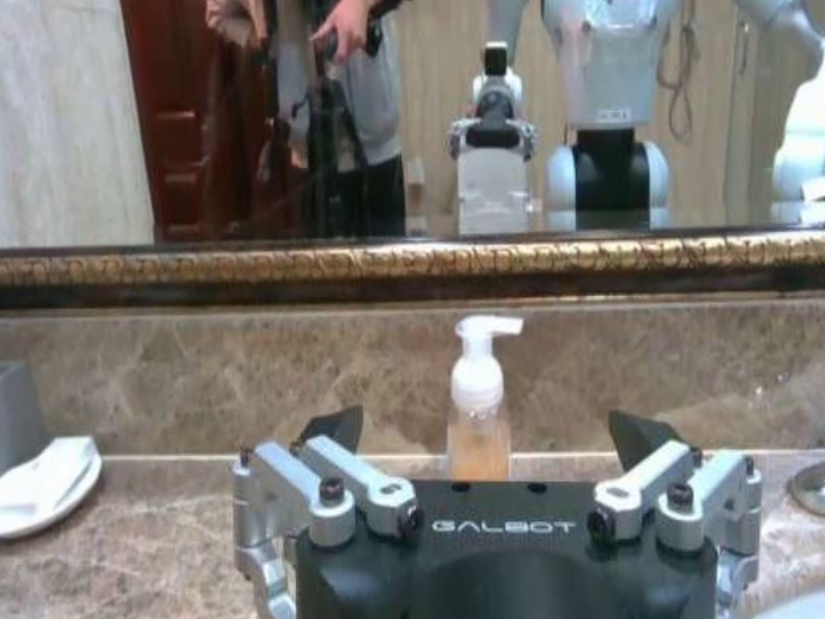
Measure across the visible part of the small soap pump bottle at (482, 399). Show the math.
Physical span ~ 4.0 cm
Opposite edges: (451, 396), (502, 401)
Span in the image = sqrt((502 - 451)**2 + (401 - 396)**2) = 51 px
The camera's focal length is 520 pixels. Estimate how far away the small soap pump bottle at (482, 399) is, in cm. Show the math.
Depth = focal length * physical span / span in the image = 520 * 4.0 / 51 = 40.8 cm
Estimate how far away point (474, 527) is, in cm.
12.5
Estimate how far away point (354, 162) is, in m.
1.461
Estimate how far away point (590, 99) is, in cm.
101.1
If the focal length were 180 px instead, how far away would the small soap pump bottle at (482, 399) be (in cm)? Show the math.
Depth = focal length * physical span / span in the image = 180 * 4.0 / 51 = 14.1 cm
